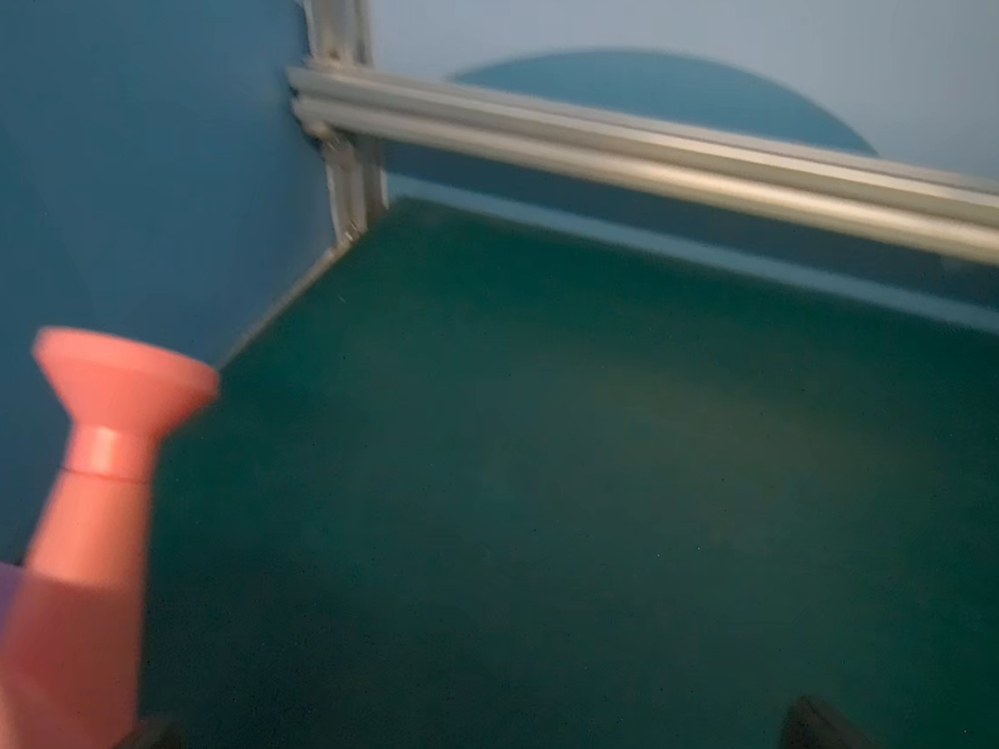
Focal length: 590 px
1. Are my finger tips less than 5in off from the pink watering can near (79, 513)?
yes
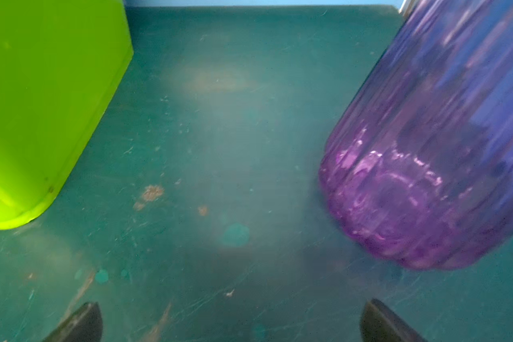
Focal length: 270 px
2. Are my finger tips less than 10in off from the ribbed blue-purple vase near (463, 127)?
yes
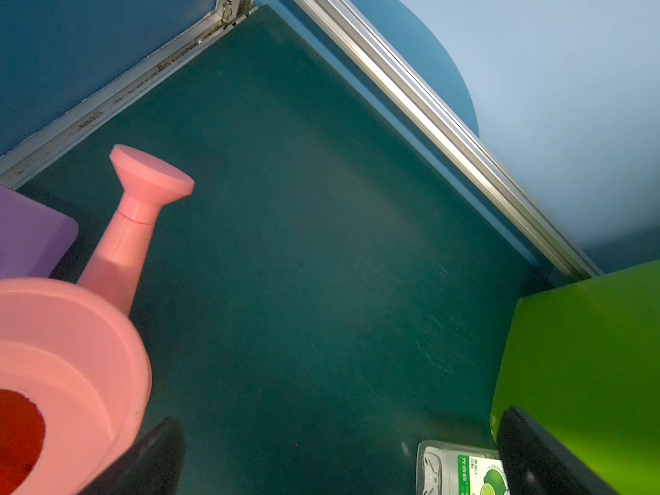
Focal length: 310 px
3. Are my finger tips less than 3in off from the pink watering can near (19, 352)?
no
